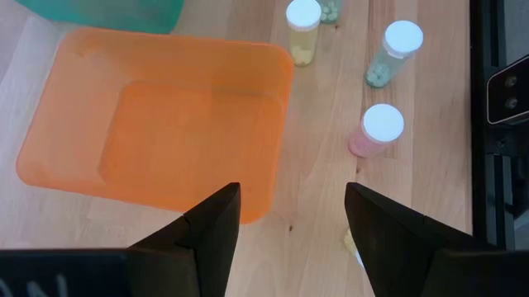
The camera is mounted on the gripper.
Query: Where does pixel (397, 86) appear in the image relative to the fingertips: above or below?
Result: Above.
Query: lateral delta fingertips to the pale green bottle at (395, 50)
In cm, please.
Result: 8.2 centimeters right.
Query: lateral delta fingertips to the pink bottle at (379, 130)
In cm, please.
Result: 6.5 centimeters right.
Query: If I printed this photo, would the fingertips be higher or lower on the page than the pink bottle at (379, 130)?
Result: Lower.
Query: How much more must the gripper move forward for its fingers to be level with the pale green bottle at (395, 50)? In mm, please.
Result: Around 108 millimeters.
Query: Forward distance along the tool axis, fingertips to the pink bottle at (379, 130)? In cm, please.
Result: Around 7.5 centimeters.
